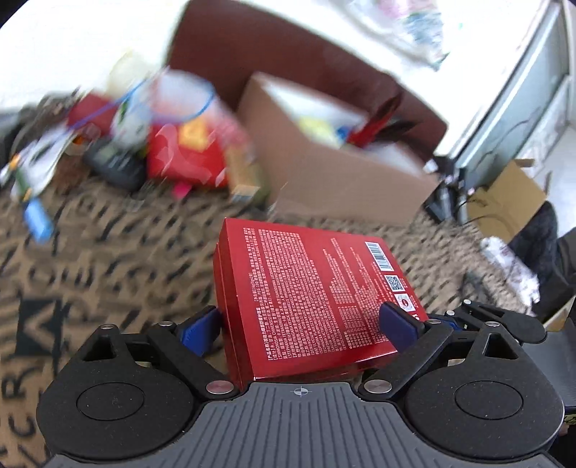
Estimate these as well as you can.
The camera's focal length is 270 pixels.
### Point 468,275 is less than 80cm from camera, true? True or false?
True.

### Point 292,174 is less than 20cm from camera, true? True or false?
False.

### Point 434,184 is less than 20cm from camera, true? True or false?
False.

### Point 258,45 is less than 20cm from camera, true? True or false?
False.

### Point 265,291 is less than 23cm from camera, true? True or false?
True.

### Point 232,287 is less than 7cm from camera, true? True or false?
False.

